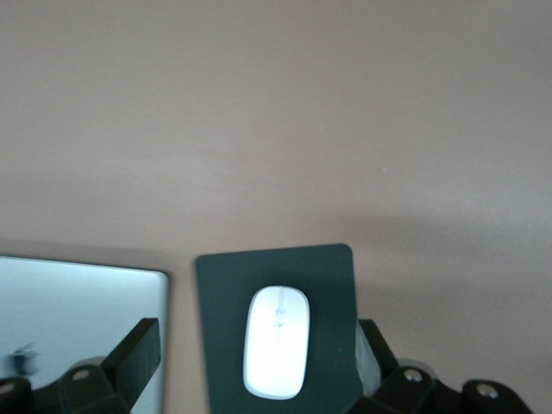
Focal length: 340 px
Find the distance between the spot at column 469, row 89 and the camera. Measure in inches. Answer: Depth: 12.6 inches.
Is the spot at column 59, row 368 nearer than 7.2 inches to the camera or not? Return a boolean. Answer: False
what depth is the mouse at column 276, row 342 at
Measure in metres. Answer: 0.312 metres or so.
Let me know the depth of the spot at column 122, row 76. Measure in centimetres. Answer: Maybe 33.7 centimetres.
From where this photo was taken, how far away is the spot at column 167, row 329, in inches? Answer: It's roughly 13.4 inches from the lens.
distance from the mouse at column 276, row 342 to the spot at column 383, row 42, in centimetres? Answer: My estimate is 30.5 centimetres.
